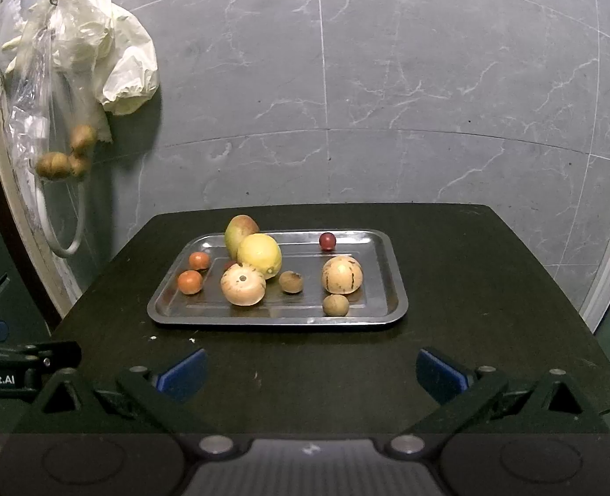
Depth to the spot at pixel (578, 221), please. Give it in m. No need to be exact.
0.59 metres
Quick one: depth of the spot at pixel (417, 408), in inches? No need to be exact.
9 inches
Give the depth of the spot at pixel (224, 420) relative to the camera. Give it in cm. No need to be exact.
24 centimetres
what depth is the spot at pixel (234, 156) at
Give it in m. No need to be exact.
0.62 metres
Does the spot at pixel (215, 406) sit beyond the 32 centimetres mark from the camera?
no
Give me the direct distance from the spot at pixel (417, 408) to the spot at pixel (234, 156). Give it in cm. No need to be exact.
55 centimetres
